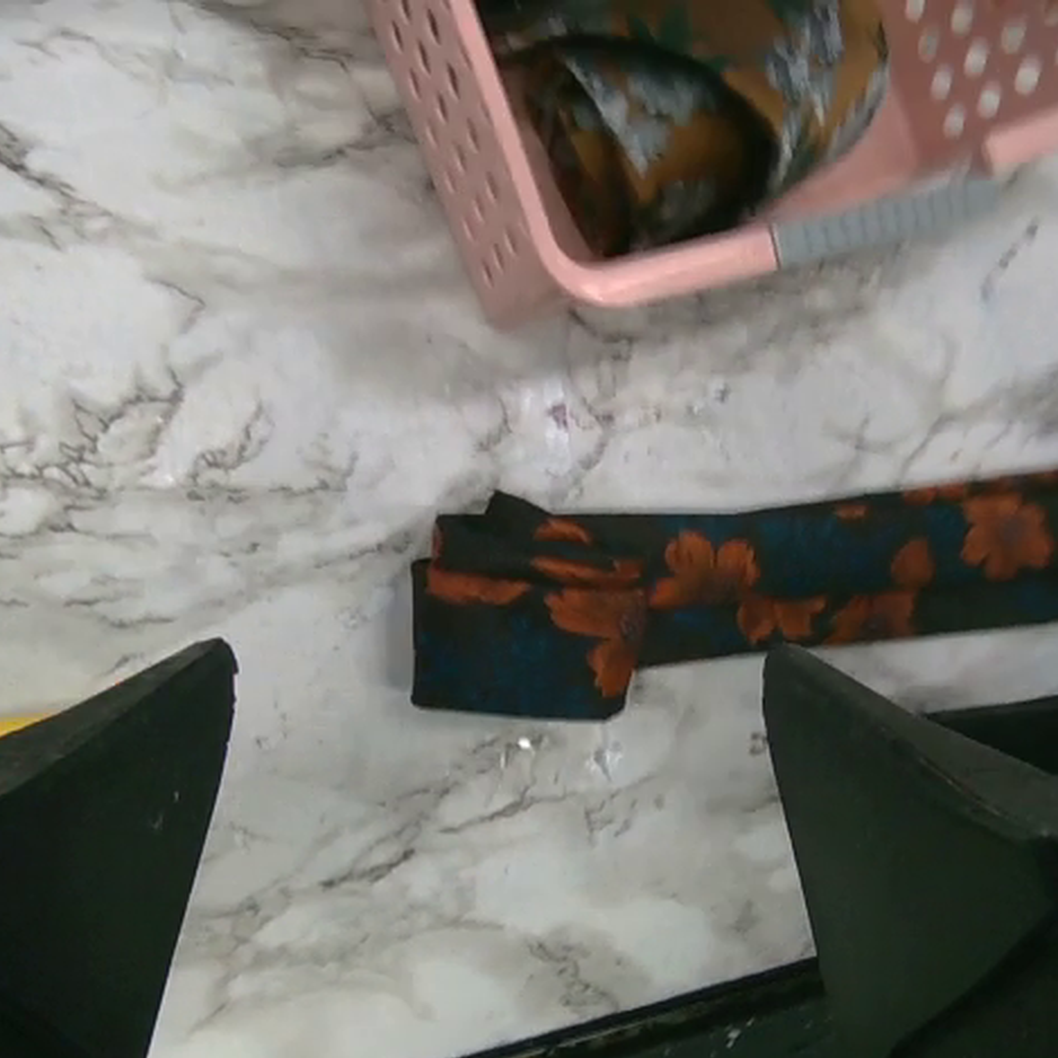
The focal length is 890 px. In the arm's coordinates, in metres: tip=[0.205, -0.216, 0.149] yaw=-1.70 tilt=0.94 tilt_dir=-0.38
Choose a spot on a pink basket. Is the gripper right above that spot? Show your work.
Pink basket: pixel (1004, 84)
Where the gripper would land: (375, 624)
Error right in the image: about 0.207 m
Error up in the image: about 0.185 m
Image right, in the arm's axes = (cos(yaw), sin(yaw)) = (cos(-1.70), sin(-1.70)) = (-0.129, -0.992)
Image up, in the arm's axes = (-sin(yaw), cos(yaw)) = (0.992, -0.129)
Move = error right * image right + error up * image up = 0.207 * (-0.129, -0.992) + 0.185 * (0.992, -0.129) = (0.157, -0.229) m
Target = tip + move = (0.205, -0.216) + (0.157, -0.229) = (0.362, -0.445) m
Length of the move = sqrt(0.157^2 + (-0.229)^2) = 0.278 m
Lined up (within 0.02 m)? 0.278 >= 0.02, so no
